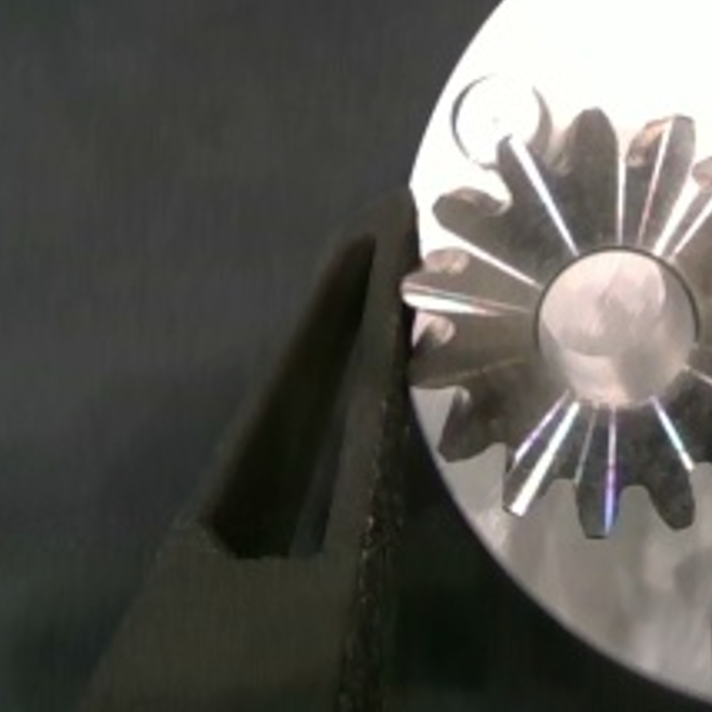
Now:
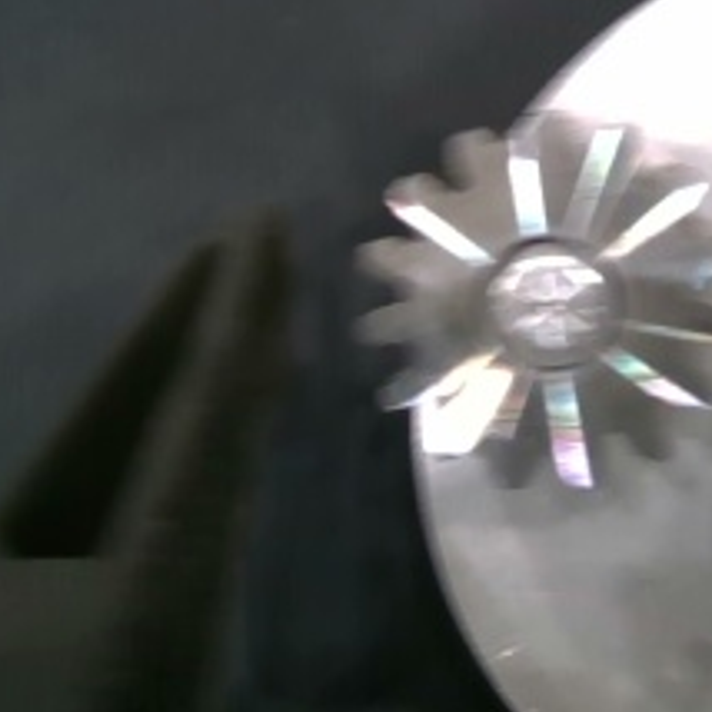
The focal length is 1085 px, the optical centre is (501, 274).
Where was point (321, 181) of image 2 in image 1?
[327, 78]
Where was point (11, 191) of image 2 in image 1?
[72, 88]
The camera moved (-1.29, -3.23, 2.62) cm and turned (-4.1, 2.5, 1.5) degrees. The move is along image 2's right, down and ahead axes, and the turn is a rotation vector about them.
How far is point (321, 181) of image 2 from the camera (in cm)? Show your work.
Match in image 1: (327, 78)
Lens distortion: small
With the camera's turn undone = (327, 78) rotated by (4.1, -2.5, -1.5) degrees = (269, 0)
Shift in y = 0 - 181 = -181 px
Pixels from centre = 0 - 274 = -274 px
Depth = (focal length · move down - pixels from centre · move ahead) / shift = (1085 · (-3.23) - (-274) · 2.62) / (-181) = (-3504.55 - (-717.88)) / (-181) = -2786.67 / (-181) = 15.4 cm
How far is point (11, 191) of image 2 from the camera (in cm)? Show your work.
Match in image 1: (72, 88)
Lens distortion: small
With the camera's turn undone = (72, 88) rotated by (4.1, -2.5, -1.5) degrees = (3, 15)
Shift in y = 15 - 191 = -176 px
Pixels from centre = 15 - 274 = -259 px
Depth = (focal length · move down - pixels from centre · move ahead) / shift = (1085 · (-3.23) - (-259) · 2.62) / (-176) = (-3504.55 - (-678.58)) / (-176) = -2825.97 / (-176) = 16.1 cm
